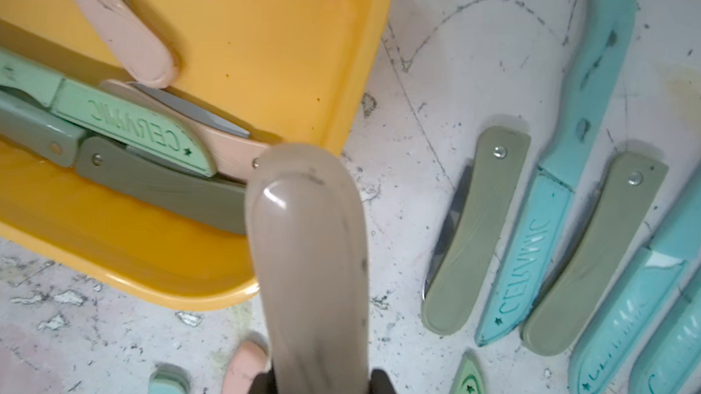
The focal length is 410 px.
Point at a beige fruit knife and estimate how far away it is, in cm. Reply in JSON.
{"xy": [305, 213], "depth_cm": 7.6}
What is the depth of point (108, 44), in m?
0.20
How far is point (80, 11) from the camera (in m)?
0.21
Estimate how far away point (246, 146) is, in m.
0.20
